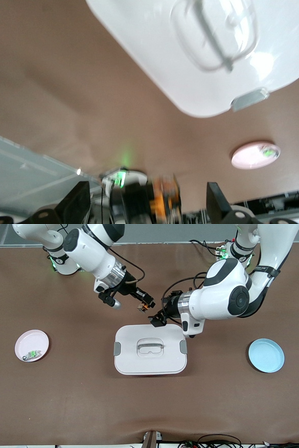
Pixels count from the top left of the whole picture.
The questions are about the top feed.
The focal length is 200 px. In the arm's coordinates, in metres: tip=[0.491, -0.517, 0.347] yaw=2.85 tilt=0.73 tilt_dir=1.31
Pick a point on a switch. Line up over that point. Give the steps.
Switch: pixel (166, 197)
Going straight down, the gripper lands at: (148, 62)
Error right in the picture ≈ 0.022 m
Error up in the picture ≈ -0.177 m
Picture right, in the arm's axes = (cos(yaw), sin(yaw)) = (cos(2.85), sin(2.85)) = (-0.958, 0.287)
Picture up, in the arm's axes = (-sin(yaw), cos(yaw)) = (-0.287, -0.958)
Move = error right × picture right + error up × picture up = 0.022 × (-0.958, 0.287) + (-0.177) × (-0.287, -0.958) = (0.030, 0.176) m
Target = tip + move = (0.491, -0.517) + (0.030, 0.176) = (0.521, -0.341) m
Length of the move = √(0.030² + 0.176²) = 0.179 m
Already lined up (within 0.02 m)? 0.179 ≥ 0.02, so no
